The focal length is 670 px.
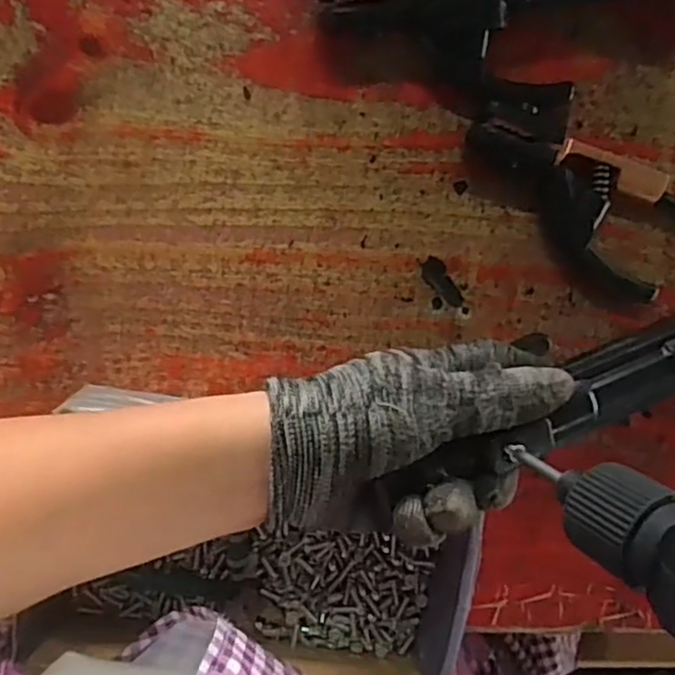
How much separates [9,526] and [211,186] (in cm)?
18.4

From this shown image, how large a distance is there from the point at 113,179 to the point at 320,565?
0.729 ft

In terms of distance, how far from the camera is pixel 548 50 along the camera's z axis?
0.347 meters

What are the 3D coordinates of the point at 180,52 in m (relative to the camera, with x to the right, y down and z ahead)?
(-0.077, -0.141, 0.331)

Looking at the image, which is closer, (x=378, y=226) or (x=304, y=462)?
(x=304, y=462)

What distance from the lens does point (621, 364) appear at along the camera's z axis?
0.912 feet

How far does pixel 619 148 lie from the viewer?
1.169 feet

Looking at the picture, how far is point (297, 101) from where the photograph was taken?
33.9cm

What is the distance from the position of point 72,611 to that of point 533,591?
24.7 centimetres

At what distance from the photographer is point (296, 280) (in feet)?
1.139

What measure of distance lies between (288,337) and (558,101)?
0.183 meters

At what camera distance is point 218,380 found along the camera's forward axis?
348 mm

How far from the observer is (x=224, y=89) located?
0.334 meters

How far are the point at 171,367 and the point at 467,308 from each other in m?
0.158

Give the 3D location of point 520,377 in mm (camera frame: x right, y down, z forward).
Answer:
(70, 15, 257)

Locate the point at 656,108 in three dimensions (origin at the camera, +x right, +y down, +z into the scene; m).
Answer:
(0.169, -0.122, 0.356)

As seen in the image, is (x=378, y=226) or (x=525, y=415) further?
(x=378, y=226)

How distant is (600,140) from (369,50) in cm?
13.0

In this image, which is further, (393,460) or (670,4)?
(670,4)

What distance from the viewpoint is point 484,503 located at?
263 mm

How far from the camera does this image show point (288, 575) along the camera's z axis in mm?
342
